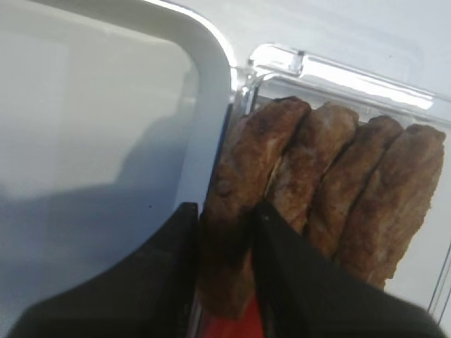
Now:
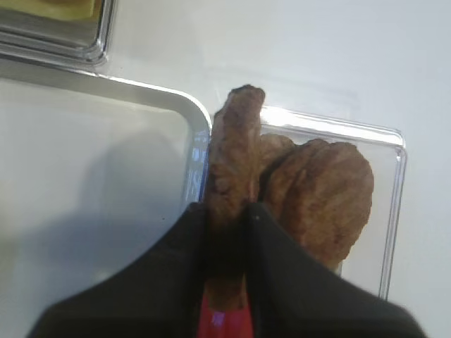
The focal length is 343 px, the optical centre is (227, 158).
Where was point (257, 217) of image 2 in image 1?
on the gripper
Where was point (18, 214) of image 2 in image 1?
out of view
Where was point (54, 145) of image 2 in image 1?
out of view
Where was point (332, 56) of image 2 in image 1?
out of view
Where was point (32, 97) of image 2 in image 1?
out of view
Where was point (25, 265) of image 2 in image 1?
out of view
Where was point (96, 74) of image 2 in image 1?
out of view
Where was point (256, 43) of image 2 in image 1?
out of view
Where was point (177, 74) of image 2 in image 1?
out of view
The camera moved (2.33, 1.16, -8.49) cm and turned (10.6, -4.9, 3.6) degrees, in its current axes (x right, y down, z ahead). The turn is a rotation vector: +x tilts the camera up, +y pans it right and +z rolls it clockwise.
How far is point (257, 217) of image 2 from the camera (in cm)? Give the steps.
Same point in image 1: it moves with the camera, so can't triangulate
Depth by eye ≈ 10.4 cm
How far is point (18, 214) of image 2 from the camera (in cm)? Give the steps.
Same point in image 1: out of view, so can't triangulate
Depth by eye ≈ 23.2 cm
